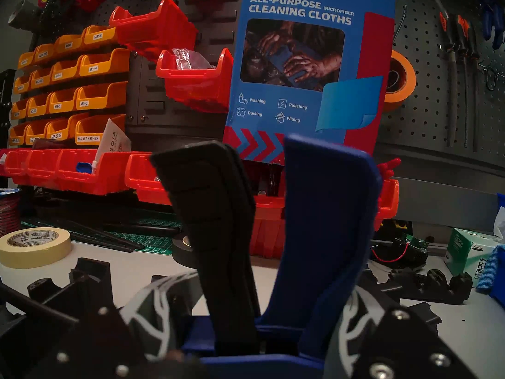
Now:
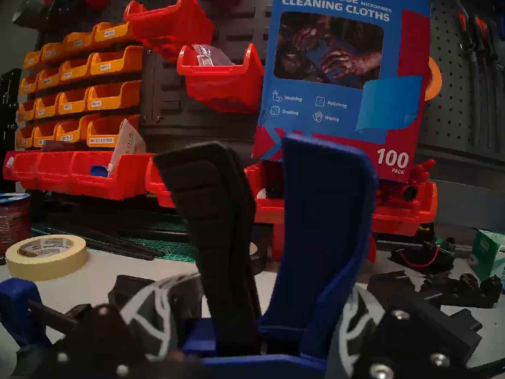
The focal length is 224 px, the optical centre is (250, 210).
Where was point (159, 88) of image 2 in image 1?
[144, 89]
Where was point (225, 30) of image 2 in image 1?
[208, 34]
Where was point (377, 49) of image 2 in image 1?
[337, 52]
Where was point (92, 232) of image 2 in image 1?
[77, 225]
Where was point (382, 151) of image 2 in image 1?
hidden
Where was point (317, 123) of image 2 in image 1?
[279, 124]
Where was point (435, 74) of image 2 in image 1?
[409, 75]
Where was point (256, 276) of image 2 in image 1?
hidden
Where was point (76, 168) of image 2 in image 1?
[63, 164]
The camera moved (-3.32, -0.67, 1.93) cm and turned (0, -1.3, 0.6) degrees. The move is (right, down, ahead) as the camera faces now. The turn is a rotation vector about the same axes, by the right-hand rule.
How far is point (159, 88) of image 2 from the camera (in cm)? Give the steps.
Match in image 1: (144, 89)
Lens distortion: too large to triangulate
Estimated depth ≈ 46.6 cm
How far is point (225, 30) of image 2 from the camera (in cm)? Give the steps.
Match in image 1: (208, 34)
Lens distortion: too large to triangulate
Estimated depth ≈ 41.6 cm
